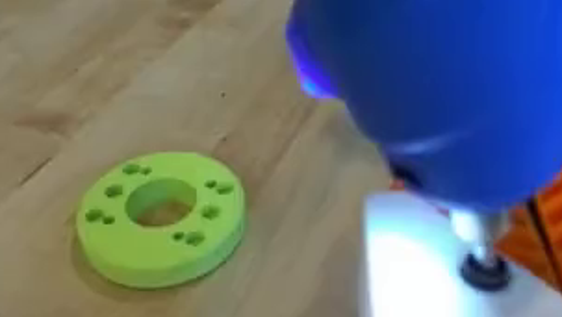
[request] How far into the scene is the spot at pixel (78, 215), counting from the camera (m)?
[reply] 0.372 m
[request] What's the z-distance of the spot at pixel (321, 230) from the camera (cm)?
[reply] 38.2 cm
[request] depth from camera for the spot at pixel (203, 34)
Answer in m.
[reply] 0.549 m
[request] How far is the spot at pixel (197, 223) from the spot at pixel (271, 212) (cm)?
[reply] 4.9 cm
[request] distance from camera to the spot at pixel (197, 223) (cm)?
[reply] 36.4 cm
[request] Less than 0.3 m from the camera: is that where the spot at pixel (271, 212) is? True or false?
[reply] false
